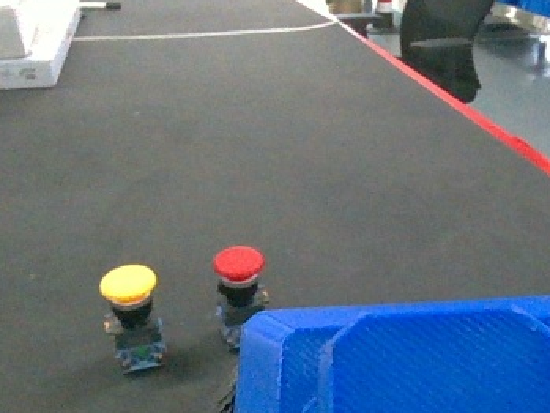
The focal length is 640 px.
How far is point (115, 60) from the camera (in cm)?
119.1
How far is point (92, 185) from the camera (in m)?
0.764
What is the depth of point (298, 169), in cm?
82.4
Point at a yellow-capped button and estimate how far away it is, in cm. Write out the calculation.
Position in the image: (128, 286)
Edges: (100, 286), (155, 286)
Size in pixels = 155 - 100 = 55 px
Real size ≈ 3.8 cm
Distance = focal length * real size / size in pixels = 640 * 3.8 / 55 = 44.2 cm
